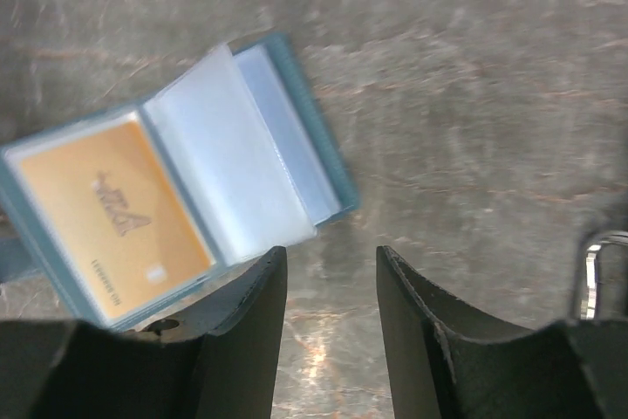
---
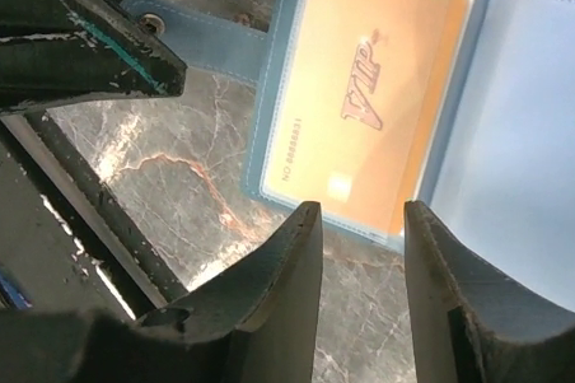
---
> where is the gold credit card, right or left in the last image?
Right
